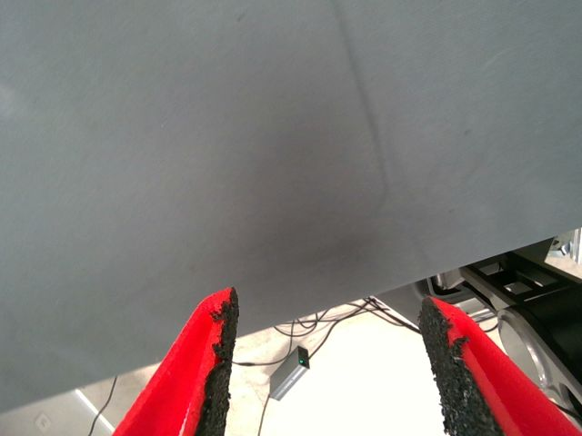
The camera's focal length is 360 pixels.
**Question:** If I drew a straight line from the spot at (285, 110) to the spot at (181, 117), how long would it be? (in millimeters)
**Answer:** 52

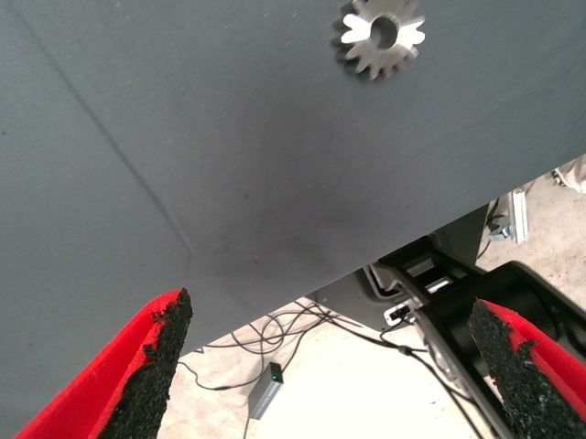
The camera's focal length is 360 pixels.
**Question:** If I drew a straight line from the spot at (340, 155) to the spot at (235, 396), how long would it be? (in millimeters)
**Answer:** 1360

